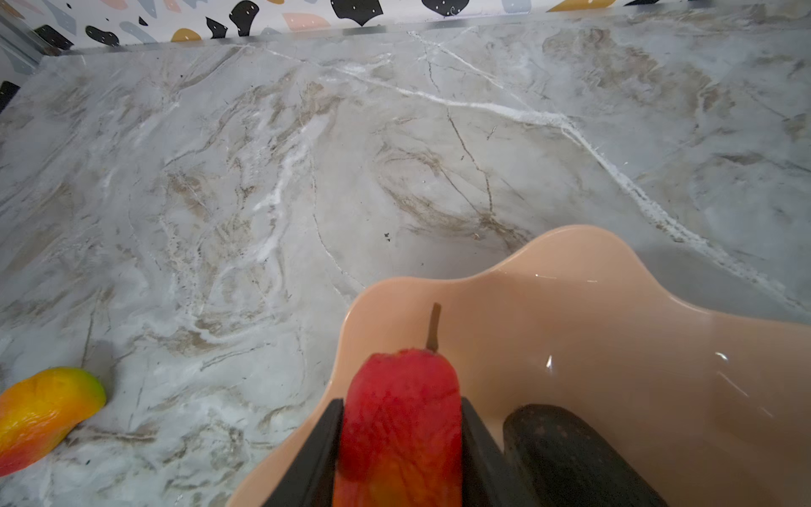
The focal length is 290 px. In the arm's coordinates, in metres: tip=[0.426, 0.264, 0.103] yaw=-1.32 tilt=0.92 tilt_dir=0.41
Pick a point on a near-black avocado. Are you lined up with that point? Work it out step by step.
Near-black avocado: pixel (565, 448)
Where the gripper would land, going straight down: (395, 410)
Offset right in the picture ≈ 0.060 m
Offset up in the picture ≈ -0.014 m
Picture right, in the arm's axes = (cos(yaw), sin(yaw)) = (cos(-1.32), sin(-1.32)) = (0.248, -0.969)
Picture up, in the arm's axes = (-sin(yaw), cos(yaw)) = (0.969, 0.248)
Move = offset right * picture right + offset up * picture up = 0.060 * (0.248, -0.969) + (-0.014) * (0.969, 0.248) = (0.001, -0.062) m
Target = tip + move = (0.426, 0.264) + (0.001, -0.062) = (0.427, 0.202) m
Distance to move = sqrt(0.001^2 + (-0.062)^2) = 0.062 m
Lined up (within 0.02 m)? 0.062 >= 0.02, so no
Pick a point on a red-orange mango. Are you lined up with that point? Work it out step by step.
Red-orange mango: pixel (401, 421)
Where the gripper would land, going straight down: (395, 410)
Offset right in the picture ≈ 0.006 m
Offset up in the picture ≈ -0.001 m
Picture right, in the arm's axes = (cos(yaw), sin(yaw)) = (cos(-1.32), sin(-1.32)) = (0.248, -0.969)
Picture up, in the arm's axes = (-sin(yaw), cos(yaw)) = (0.969, 0.248)
Move = offset right * picture right + offset up * picture up = 0.006 * (0.248, -0.969) + (-0.001) * (0.969, 0.248) = (0.001, -0.006) m
Target = tip + move = (0.426, 0.264) + (0.001, -0.006) = (0.427, 0.258) m
Distance to move = sqrt(0.001^2 + (-0.006)^2) = 0.006 m
Lined up (within 0.02 m)? 0.006 < 0.02, so yes
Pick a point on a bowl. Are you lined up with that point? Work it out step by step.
Bowl: pixel (614, 328)
Where the gripper would land, going straight down: (395, 410)
Offset right in the picture ≈ 0.093 m
Offset up in the picture ≈ 0.028 m
Picture right, in the arm's axes = (cos(yaw), sin(yaw)) = (cos(-1.32), sin(-1.32)) = (0.248, -0.969)
Picture up, in the arm's axes = (-sin(yaw), cos(yaw)) = (0.969, 0.248)
Move = offset right * picture right + offset up * picture up = 0.093 * (0.248, -0.969) + 0.028 * (0.969, 0.248) = (0.050, -0.083) m
Target = tip + move = (0.426, 0.264) + (0.050, -0.083) = (0.476, 0.181) m
Distance to move = sqrt(0.050^2 + (-0.083)^2) = 0.097 m
Lined up (within 0.02 m)? 0.097 >= 0.02, so no
